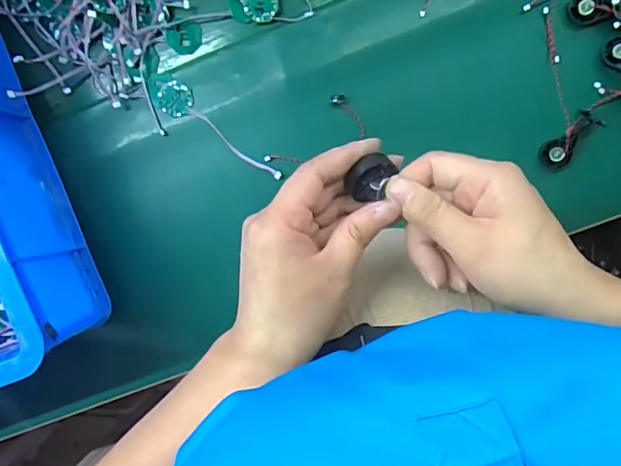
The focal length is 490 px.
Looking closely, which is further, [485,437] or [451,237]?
[451,237]

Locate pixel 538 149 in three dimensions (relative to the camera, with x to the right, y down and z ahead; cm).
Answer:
(22.6, -8.3, 48.9)

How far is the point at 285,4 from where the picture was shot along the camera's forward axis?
495mm

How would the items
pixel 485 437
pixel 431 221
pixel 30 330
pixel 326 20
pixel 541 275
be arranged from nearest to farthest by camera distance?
pixel 485 437
pixel 541 275
pixel 431 221
pixel 30 330
pixel 326 20

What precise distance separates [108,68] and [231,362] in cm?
38.4

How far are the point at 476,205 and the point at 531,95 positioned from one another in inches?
11.60

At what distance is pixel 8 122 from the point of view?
0.477 meters

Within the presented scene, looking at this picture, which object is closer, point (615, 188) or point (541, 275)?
point (541, 275)

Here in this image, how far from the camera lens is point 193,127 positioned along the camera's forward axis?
1.657 ft

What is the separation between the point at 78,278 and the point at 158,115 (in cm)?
18.4

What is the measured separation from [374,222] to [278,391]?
108 millimetres

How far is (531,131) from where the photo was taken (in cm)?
48.8

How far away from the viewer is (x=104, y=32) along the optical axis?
499 mm

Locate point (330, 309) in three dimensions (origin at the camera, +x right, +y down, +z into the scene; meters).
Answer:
(0.010, 0.038, 0.248)

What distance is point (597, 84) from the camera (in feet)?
1.551

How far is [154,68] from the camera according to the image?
516mm

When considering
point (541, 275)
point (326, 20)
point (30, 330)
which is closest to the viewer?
point (541, 275)

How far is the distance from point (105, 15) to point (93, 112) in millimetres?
99

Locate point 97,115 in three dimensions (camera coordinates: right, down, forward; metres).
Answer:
(-0.228, -0.126, 0.528)

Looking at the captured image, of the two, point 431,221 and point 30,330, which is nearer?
point 431,221

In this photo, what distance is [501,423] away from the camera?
0.144m

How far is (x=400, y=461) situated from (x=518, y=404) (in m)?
0.040

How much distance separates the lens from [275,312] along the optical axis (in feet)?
0.783
